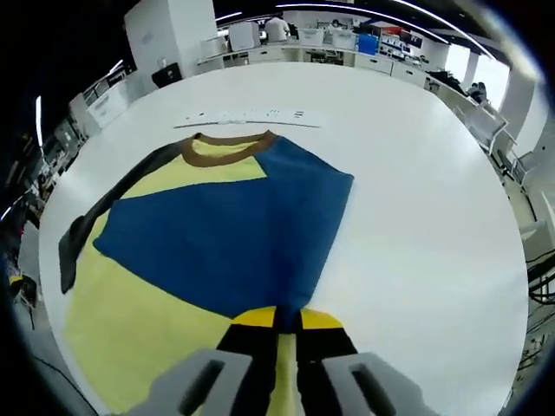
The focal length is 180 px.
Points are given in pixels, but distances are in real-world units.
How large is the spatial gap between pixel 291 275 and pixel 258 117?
251mm

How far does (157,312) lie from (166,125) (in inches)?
15.33

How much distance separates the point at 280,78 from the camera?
0.39 m

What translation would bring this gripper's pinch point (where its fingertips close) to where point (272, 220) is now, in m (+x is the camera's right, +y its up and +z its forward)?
(-0.021, 0.057, 0.020)

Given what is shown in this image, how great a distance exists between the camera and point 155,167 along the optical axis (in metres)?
0.21

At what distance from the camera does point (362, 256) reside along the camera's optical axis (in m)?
0.14

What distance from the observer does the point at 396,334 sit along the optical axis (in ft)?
0.33

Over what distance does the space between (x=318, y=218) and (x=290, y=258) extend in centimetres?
3.9

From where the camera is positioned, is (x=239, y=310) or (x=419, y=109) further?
(x=419, y=109)

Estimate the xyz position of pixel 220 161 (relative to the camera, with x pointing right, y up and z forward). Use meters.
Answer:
(-0.076, 0.072, 0.199)

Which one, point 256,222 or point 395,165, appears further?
point 395,165

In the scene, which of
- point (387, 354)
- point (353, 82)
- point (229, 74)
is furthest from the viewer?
point (229, 74)

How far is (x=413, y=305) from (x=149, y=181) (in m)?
0.33

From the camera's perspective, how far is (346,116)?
251 millimetres

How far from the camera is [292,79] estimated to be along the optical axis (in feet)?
1.25

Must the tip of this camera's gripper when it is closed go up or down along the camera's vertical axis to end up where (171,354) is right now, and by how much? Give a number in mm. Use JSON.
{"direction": "down", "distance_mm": 51}

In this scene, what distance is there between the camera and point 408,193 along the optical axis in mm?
164

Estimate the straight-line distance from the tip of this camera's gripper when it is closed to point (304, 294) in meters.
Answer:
0.01

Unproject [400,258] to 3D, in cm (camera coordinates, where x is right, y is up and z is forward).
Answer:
(9.7, -3.0, 13.0)

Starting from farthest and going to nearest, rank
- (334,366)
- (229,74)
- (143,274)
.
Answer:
(229,74) → (143,274) → (334,366)

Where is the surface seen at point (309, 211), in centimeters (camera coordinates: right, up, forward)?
(1.9, 0.8, 14.7)

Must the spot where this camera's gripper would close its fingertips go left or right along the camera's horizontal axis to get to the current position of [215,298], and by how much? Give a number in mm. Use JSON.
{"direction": "left", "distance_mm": 62}

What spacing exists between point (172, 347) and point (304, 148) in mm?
245

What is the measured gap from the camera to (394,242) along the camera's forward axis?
0.453 ft

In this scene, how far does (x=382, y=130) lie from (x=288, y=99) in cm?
18.7

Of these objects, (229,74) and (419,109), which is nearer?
(419,109)

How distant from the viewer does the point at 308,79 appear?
0.38 meters
